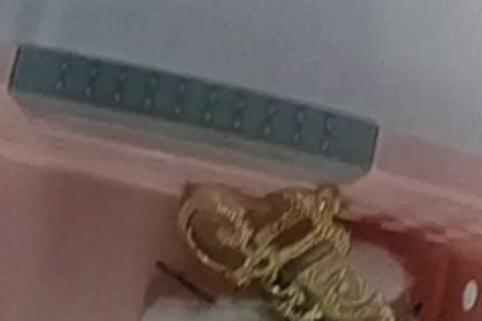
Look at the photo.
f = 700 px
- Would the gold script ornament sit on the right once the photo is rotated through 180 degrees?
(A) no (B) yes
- (A) no
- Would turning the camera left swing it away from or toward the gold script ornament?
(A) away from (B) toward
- (A) away from
